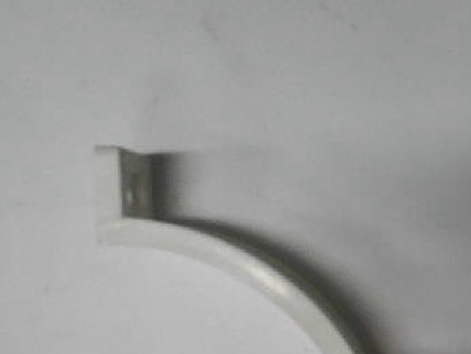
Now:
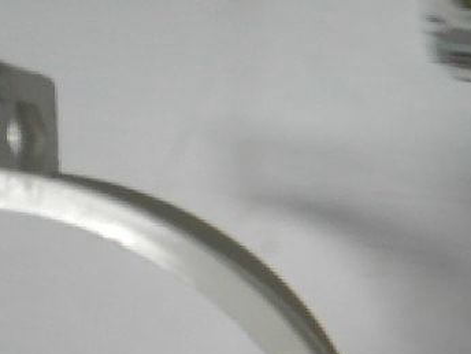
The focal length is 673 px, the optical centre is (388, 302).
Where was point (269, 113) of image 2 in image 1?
out of view
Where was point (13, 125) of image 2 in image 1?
moved
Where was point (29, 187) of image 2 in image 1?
moved
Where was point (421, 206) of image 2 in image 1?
out of view
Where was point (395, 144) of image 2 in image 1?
out of view
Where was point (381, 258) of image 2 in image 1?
out of view
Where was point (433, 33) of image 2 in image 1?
out of view
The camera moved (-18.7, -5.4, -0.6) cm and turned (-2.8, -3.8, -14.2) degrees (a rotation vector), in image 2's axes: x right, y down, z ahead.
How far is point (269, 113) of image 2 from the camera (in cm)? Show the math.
Same point in image 1: out of view, so can't triangulate
Depth by eye ≈ 18.3 cm
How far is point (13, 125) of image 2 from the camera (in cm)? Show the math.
Same point in image 1: it moved, so can't triangulate
Depth by eye ≈ 9.5 cm
